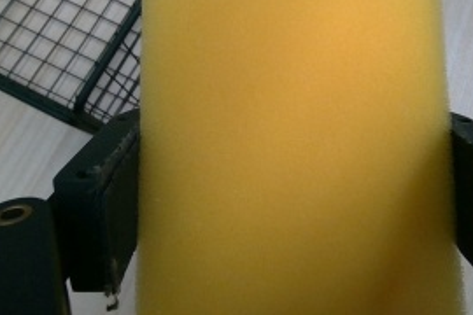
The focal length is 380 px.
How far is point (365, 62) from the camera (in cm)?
8.2
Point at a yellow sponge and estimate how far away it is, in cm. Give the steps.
Pixel: (296, 205)
Edges: (141, 128), (447, 128)
Size in pixels = 447 - 141 = 306 px
Physical size ≈ 6.7 cm
Distance from the camera = focal length * physical size / size in pixels = 380 * 6.7 / 306 = 8.3 cm
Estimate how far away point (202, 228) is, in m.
0.079
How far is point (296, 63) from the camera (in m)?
0.082
